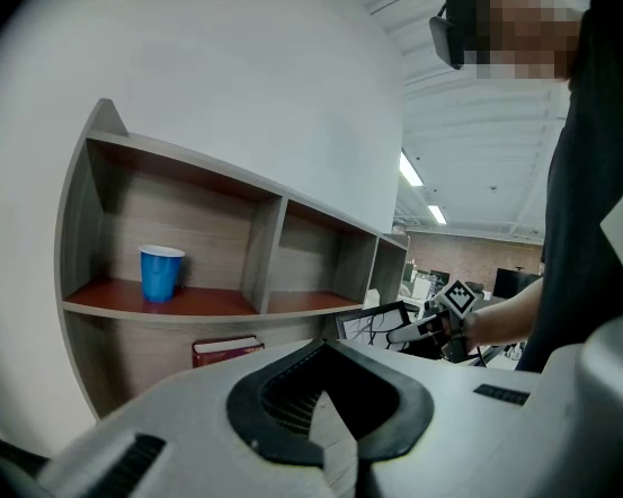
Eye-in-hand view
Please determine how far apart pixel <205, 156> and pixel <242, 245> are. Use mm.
206
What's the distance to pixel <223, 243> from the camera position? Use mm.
349
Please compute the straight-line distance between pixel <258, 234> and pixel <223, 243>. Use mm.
89
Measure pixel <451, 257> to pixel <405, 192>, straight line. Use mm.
2357
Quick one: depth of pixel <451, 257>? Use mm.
3817
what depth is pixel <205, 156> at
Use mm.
294
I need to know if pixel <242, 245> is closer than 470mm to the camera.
yes
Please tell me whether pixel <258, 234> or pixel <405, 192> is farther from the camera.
pixel <405, 192>
